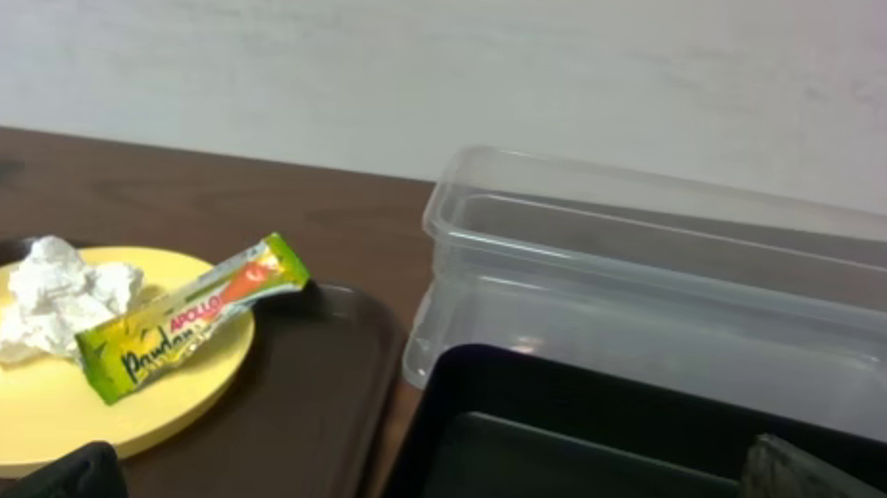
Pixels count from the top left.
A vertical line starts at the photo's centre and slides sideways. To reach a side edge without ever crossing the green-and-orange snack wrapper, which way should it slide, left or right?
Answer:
right
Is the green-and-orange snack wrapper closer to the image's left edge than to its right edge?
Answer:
yes
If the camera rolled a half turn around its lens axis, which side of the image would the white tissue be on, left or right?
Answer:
right
